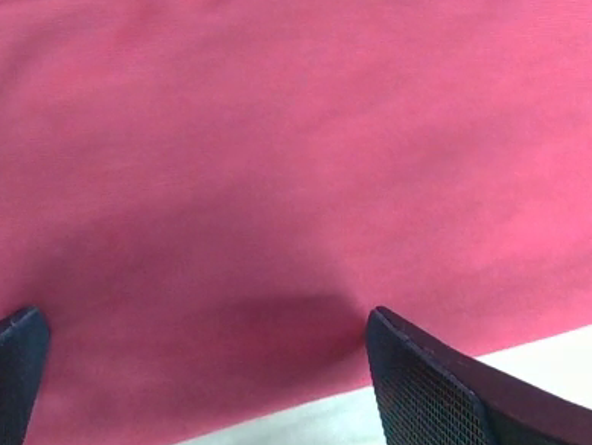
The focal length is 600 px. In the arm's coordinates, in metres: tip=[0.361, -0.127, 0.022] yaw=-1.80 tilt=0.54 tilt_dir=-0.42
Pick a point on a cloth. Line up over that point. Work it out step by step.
Cloth: at (189, 113)
Going straight down, the gripper lands at: (198, 310)
Error right in the picture ≈ -0.001 m
Error up in the picture ≈ 0.050 m
Picture right, in the arm's axes = (cos(yaw), sin(yaw)) = (cos(-1.80), sin(-1.80)) = (-0.227, -0.974)
Picture up, in the arm's axes = (-sin(yaw), cos(yaw)) = (0.974, -0.227)
Move = error right × picture right + error up × picture up = -0.001 × (-0.227, -0.974) + 0.050 × (0.974, -0.227) = (0.049, -0.010) m
New position = tip + move = (0.361, -0.127) + (0.049, -0.010) = (0.410, -0.137) m
Distance to move = √(0.049² + (-0.010)²) = 0.050 m
Lined up already (within 0.02 m)? 0.050 ≥ 0.02, so no
